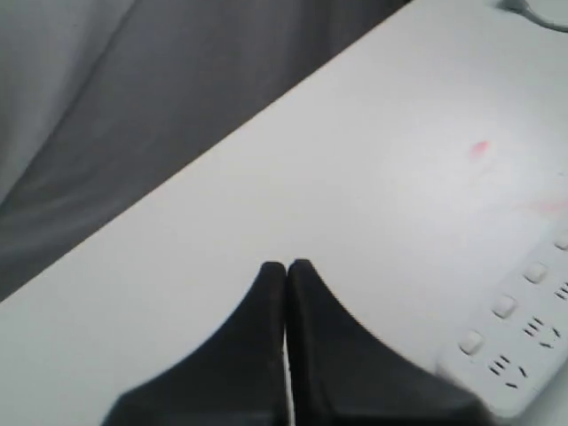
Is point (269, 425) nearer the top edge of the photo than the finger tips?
No
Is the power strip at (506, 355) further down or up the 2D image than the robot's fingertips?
Down
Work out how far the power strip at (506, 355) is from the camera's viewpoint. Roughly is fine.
34 centimeters
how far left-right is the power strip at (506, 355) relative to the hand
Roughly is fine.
17 centimeters right
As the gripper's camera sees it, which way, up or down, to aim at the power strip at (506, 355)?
Down
